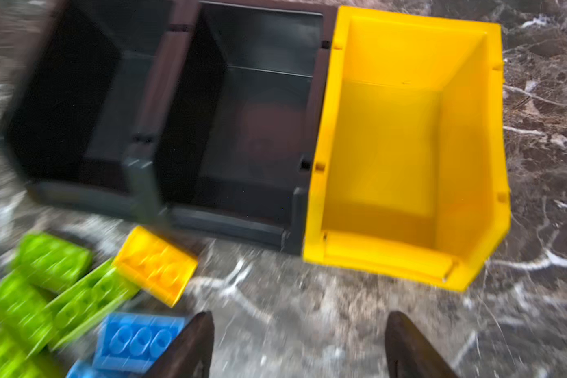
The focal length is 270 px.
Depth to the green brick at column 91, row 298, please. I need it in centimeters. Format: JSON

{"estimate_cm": 23.0}

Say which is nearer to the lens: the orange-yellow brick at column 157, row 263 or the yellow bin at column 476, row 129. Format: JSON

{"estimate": "yellow bin"}

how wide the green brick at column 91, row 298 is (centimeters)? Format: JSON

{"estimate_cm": 3.8}

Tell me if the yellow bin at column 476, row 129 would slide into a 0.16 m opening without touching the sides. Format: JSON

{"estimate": true}

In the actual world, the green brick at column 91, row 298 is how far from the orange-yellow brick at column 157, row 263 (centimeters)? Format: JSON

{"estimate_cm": 6.3}

